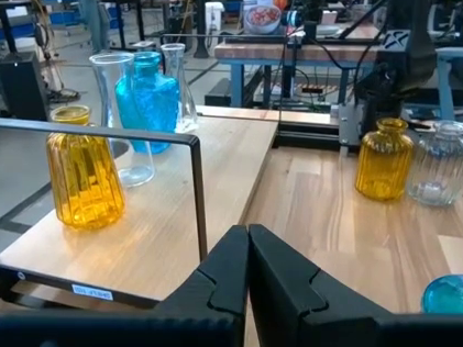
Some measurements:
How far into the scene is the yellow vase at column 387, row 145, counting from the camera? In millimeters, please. Roughly 436 millimeters.
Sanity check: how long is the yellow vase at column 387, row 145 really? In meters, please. Roughly 0.104 meters.
